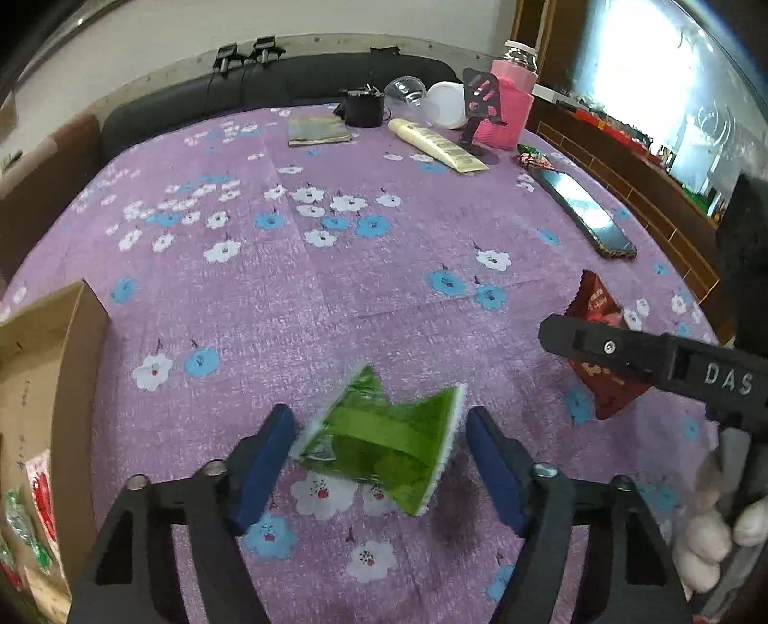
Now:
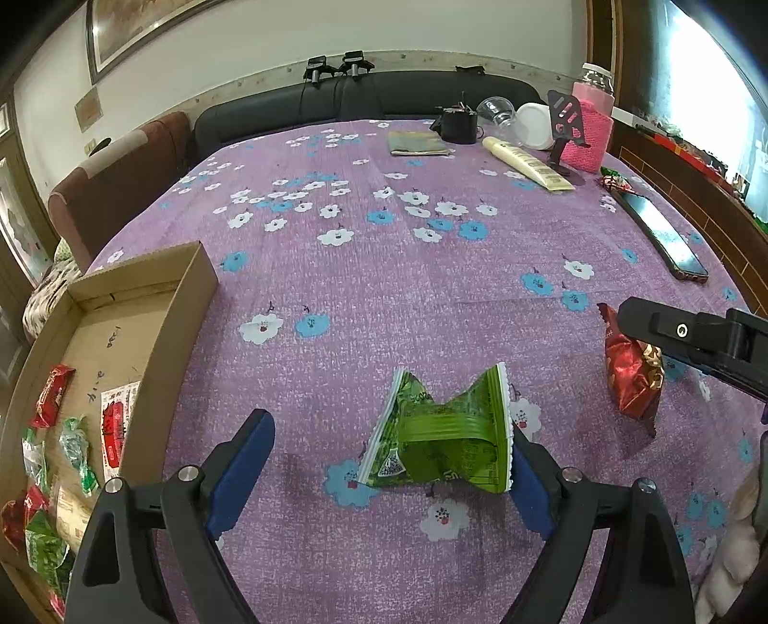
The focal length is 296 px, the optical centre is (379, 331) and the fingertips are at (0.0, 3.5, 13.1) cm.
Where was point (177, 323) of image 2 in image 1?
[71, 379]
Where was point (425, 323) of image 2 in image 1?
[319, 347]
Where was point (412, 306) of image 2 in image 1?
[304, 328]
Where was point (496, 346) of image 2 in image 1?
[402, 364]
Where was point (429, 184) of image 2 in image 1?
[326, 176]
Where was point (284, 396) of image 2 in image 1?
[185, 449]
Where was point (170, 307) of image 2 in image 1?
[62, 361]
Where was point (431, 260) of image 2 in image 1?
[324, 268]
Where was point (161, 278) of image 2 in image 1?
[56, 323]
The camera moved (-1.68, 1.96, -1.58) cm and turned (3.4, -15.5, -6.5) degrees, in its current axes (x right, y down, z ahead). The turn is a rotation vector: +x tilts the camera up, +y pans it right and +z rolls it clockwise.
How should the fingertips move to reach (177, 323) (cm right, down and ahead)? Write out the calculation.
Match in image 1: (71, 379)
Lens distortion: too large to triangulate
Depth ≈ 13.8 cm
Right of the camera ≈ -11.4 cm
Down from the camera ≈ -0.4 cm
From the fingertips = (right, down, depth) − fingertips = (-11.4, -0.4, 13.8) − (0.0, 3.5, 13.1) = (-11.4, -3.9, 0.7) cm
Between the fingers? no
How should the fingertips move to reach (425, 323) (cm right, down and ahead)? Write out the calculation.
Match in image 1: (319, 347)
Lens distortion: small
Corrected for the turn = (319, 347) rotated by (-3.4, 15.5, 6.5) degrees = (397, 362)
Shift in y = 362 − 323 = 39 px
Pixels from centre = 362 − 331 = 31 px
Depth = (focal length × move down − pixels from centre × move ahead) ÷ shift = (296 × 1.96 − 31 × (-1.58)) ÷ 39 = (580.16 − (-48.98)) ÷ 39 = 629.14 ÷ 39 = 16.1 cm
Right of the camera = (x − centre x) × depth ÷ focal length = (425 − 379) × 16.1 ÷ 296 = 2.5 cm
Down from the camera = (y − centre y) × depth ÷ focal length = (323 − 331) × 16.1 ÷ 296 = -0.4 cm
From the fingertips = (right, down, depth) − fingertips = (2.5, -0.4, 16.1) − (0.0, 3.5, 13.1) = (2.5, -3.9, 3.0) cm
Between the fingers? no
